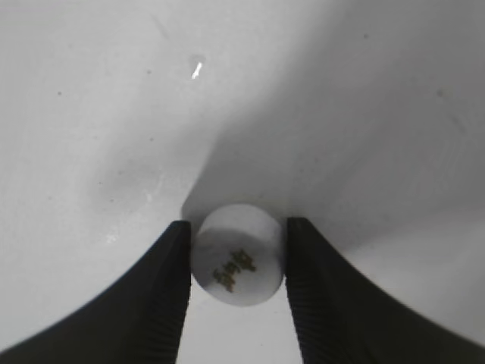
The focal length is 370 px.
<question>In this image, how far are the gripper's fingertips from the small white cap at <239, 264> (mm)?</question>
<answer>15</answer>
